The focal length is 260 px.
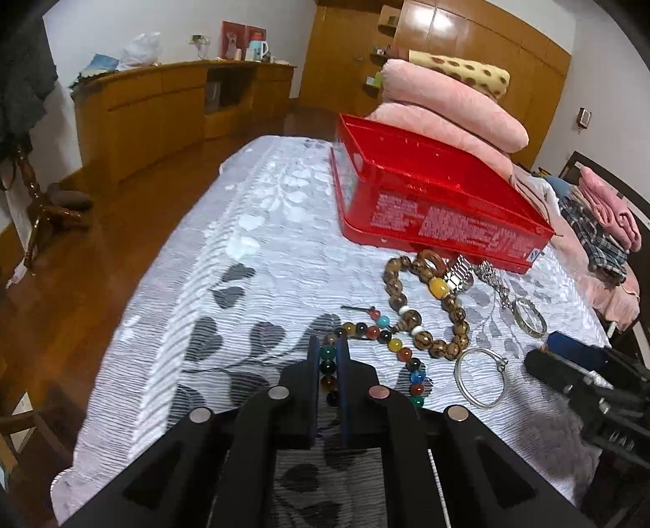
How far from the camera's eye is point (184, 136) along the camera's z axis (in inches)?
51.98

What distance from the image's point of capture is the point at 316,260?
7.23 inches

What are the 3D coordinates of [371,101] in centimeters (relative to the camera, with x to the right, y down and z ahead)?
(63.9, -227.9, 302.7)

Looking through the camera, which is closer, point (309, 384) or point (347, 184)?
point (309, 384)

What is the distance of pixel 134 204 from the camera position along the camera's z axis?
98.2cm

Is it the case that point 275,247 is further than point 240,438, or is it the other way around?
point 275,247

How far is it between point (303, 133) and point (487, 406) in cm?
236.9

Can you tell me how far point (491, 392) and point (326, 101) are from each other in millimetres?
4019

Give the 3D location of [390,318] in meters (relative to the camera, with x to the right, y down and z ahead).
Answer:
(0.042, 0.034, 0.157)

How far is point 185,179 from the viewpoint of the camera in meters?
1.188

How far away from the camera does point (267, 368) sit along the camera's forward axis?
0.385 ft

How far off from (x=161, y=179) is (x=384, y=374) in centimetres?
148.6

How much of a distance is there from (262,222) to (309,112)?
3.378 m

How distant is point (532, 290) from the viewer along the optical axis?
0.727 feet

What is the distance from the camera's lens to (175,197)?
3.494ft

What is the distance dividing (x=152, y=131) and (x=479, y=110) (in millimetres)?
1588

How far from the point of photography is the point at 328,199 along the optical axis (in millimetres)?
255

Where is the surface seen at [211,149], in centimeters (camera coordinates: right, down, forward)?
(-76.7, -78.7, 150.3)

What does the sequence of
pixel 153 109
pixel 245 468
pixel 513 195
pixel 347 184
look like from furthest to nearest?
pixel 153 109, pixel 513 195, pixel 347 184, pixel 245 468

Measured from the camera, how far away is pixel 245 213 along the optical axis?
0.209m

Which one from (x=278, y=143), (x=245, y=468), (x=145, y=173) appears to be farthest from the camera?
(x=145, y=173)

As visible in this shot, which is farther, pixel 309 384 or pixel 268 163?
pixel 268 163

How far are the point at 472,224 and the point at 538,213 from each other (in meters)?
0.145
